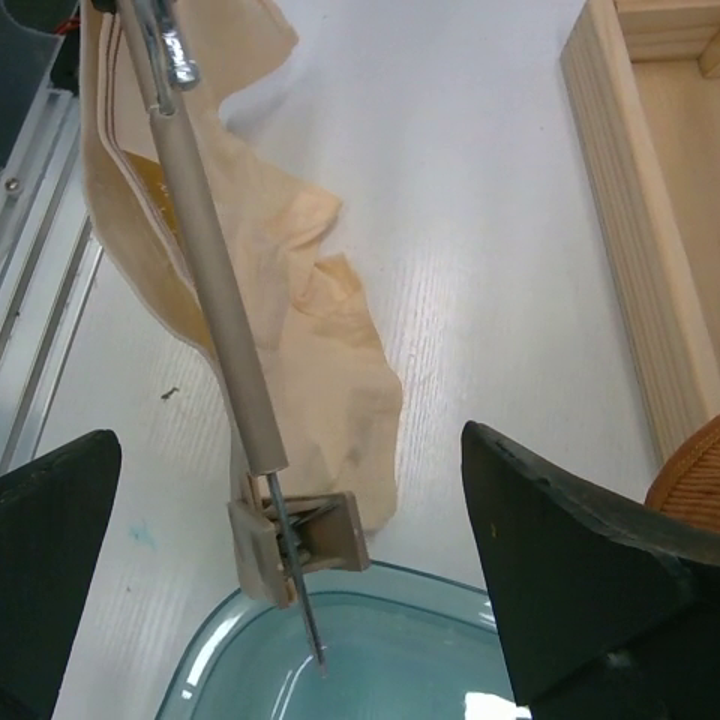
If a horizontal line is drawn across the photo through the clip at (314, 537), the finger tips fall above it.
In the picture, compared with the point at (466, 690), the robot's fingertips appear higher.
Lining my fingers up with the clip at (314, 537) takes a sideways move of 0.007 m right.
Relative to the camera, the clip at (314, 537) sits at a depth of 0.164 m.
